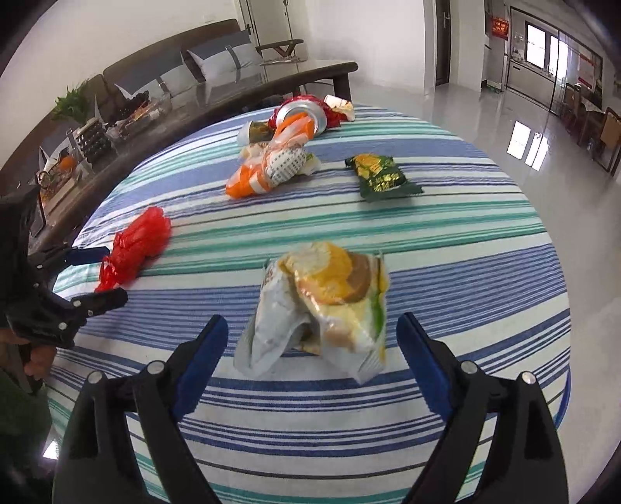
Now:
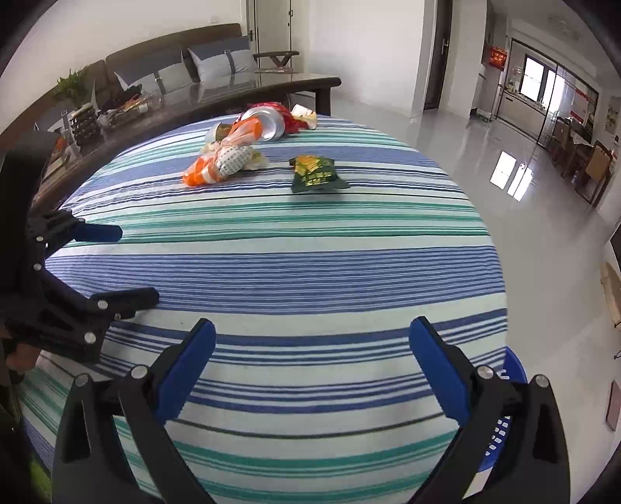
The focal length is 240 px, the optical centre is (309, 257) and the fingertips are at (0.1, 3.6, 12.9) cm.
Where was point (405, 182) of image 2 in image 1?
[465, 178]
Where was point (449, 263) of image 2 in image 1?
[523, 268]
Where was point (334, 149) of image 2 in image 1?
[383, 143]
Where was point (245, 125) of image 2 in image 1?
[294, 124]
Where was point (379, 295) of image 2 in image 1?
[472, 312]
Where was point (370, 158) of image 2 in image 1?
[422, 152]
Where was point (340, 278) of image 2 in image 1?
[435, 298]
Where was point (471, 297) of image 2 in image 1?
[544, 302]
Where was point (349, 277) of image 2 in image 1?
[443, 296]
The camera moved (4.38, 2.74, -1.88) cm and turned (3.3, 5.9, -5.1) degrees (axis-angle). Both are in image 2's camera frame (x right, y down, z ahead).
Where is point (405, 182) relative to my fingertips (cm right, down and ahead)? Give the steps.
Match in image 1: (465, 178)
Lens distortion: too large to triangulate
Estimated depth ≈ 25.3 cm
Right of the camera ≈ 11.1 cm
Down from the camera ≈ -8.7 cm
From the fingertips = (right, down, depth) − fingertips = (11.1, -8.7, 25.3) − (0.1, 3.6, 12.9) = (11.0, -12.3, 12.4) cm
Between the fingers? no
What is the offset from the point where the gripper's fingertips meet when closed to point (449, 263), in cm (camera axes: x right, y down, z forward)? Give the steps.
Match in image 1: (523, 268)
Lens distortion: too large to triangulate
Estimated depth ≈ 17.3 cm
Right of the camera ≈ 11.5 cm
Down from the camera ≈ 0.5 cm
From the fingertips = (right, down, depth) − fingertips = (11.5, 0.5, 17.3) − (0.1, 3.6, 12.9) = (11.4, -3.1, 4.4) cm
Between the fingers? no
